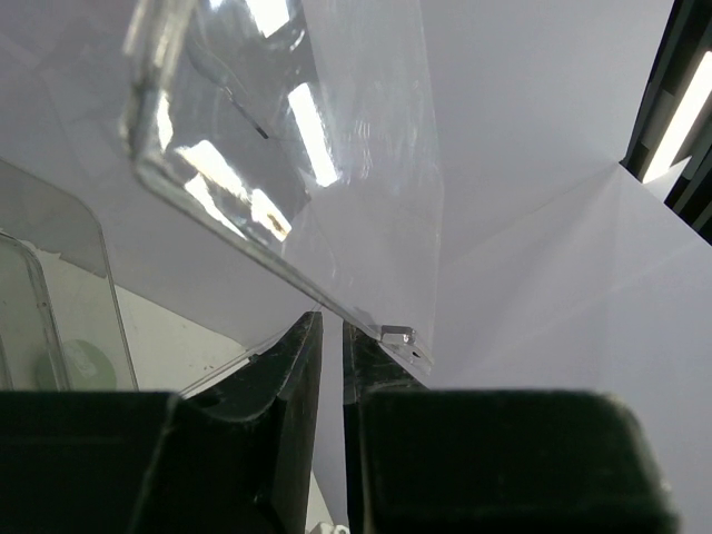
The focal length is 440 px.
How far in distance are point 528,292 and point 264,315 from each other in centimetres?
57.3

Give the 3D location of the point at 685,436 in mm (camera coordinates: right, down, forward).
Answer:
(603, 294, 770)

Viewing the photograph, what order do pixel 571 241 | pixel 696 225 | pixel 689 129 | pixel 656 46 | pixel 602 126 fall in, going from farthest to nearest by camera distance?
pixel 696 225, pixel 689 129, pixel 571 241, pixel 602 126, pixel 656 46

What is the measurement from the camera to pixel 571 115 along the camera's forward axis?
2.632ft

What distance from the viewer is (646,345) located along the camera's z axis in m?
0.845

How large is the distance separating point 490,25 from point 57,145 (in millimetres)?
541

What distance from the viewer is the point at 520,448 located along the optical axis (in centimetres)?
3.1

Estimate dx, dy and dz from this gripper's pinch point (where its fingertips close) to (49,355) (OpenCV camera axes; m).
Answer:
(-0.208, 0.043, 0.160)

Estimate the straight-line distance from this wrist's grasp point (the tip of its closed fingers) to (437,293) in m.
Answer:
0.906

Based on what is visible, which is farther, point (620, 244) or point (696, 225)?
point (696, 225)

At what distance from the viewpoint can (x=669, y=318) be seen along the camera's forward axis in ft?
2.789

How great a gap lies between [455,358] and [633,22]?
684 millimetres

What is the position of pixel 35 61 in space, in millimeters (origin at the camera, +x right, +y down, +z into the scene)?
(-270, -181, 373)

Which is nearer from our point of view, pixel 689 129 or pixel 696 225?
pixel 689 129

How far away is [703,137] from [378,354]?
285.6 cm

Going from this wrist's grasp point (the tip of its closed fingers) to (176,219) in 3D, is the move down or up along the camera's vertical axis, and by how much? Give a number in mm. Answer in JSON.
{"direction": "up", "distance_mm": 85}

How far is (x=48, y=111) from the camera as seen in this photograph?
1.341 ft

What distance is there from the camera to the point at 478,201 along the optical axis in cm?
89.4

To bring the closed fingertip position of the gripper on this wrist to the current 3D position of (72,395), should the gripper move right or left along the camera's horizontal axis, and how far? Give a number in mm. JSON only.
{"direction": "left", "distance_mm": 17}

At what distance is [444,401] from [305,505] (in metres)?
0.095

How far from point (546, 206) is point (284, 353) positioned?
1043 millimetres

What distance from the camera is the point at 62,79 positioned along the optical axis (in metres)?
0.393

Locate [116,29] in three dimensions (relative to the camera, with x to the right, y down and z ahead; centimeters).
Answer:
(-20.2, -21.2, 37.8)

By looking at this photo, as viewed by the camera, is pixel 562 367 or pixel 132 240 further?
pixel 562 367

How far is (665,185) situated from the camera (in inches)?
48.75

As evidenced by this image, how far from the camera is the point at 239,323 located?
2.801 ft

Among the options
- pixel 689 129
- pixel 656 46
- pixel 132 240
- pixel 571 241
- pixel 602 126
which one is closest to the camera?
pixel 132 240
